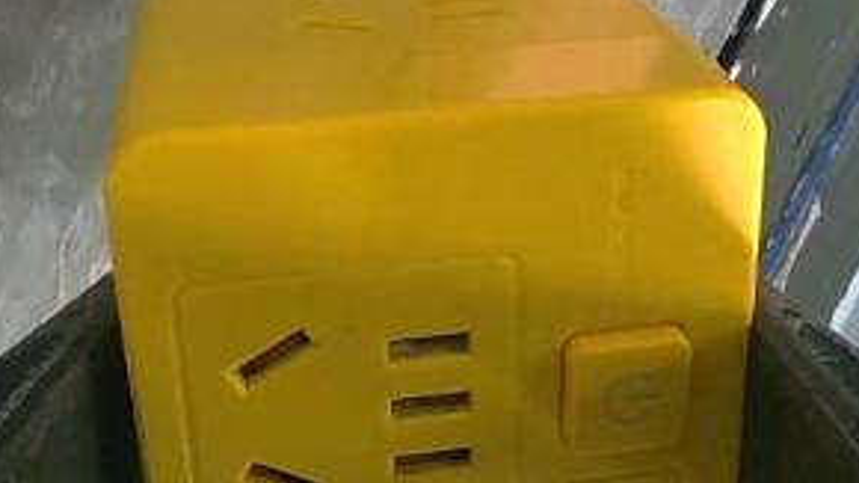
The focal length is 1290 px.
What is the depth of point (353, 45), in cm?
12.2
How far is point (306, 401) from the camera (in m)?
0.114
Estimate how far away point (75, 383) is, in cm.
10.9
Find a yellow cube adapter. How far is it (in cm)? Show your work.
Location: (436, 291)
Edges: (122, 331), (759, 246)
Size in pixels = sqrt((759 - 122)^2 + (331 - 246)^2) = 643 px
True size: about 5.7 cm
Distance from the camera = focal length * true size / size in pixels = 1290 * 5.7 / 643 = 11.4 cm
